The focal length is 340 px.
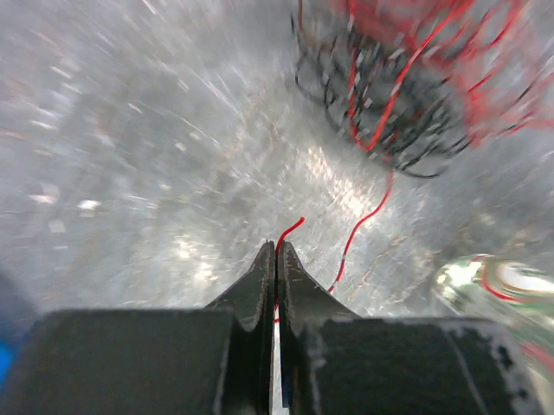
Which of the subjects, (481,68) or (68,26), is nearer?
(68,26)

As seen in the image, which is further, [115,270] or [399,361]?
[115,270]

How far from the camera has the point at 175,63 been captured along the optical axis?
0.621 ft

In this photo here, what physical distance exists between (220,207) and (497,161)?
0.582 feet

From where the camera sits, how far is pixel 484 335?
34mm

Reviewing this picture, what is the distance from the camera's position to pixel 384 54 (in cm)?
19.8

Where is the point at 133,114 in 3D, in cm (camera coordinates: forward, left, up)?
(19.2, 8.5, 5.3)

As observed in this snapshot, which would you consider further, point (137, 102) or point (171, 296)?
point (171, 296)

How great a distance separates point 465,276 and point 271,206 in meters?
0.121

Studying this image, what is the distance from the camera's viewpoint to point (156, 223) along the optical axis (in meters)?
0.203

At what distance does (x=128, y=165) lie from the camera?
0.197 meters

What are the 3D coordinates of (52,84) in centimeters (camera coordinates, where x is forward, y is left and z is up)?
(18.6, 12.7, 6.9)

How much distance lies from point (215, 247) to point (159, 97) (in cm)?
9.3

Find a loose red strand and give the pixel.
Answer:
(293, 228)

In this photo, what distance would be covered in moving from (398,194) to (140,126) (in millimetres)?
160

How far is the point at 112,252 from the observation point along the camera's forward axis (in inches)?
8.04

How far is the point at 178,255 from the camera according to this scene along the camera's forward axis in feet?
0.682

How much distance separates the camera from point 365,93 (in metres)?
0.200
